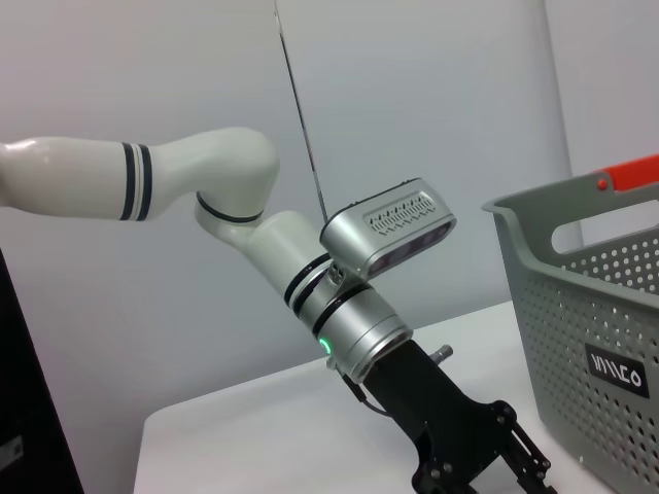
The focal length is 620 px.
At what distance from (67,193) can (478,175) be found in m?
0.56

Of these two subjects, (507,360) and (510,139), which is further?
(510,139)

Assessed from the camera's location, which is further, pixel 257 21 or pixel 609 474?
pixel 257 21

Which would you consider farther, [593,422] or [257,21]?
[257,21]

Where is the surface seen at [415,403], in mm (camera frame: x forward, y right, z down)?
(425, 55, 105)

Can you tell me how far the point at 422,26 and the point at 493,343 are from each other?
1.354 feet

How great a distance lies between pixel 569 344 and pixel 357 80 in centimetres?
50.4

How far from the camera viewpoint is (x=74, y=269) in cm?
77.1

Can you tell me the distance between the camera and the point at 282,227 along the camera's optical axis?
518mm

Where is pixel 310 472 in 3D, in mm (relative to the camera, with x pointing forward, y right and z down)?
(550, -22, 196)

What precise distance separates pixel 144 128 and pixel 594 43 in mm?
549

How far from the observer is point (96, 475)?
0.81 metres

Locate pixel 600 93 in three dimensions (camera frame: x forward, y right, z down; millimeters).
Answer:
(751, 317, -186)

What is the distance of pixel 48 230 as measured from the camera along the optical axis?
2.489 feet

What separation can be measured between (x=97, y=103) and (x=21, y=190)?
1.109 feet

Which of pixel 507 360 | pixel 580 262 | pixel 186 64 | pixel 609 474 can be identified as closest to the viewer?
pixel 609 474

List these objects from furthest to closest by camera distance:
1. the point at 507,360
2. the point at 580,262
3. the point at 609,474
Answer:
1. the point at 507,360
2. the point at 580,262
3. the point at 609,474

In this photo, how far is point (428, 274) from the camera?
879 millimetres

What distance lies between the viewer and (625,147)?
0.73m

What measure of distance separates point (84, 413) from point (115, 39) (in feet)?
1.52

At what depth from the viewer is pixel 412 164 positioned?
2.776 feet

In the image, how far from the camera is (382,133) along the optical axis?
83.2 centimetres

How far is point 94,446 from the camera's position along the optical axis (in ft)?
2.64
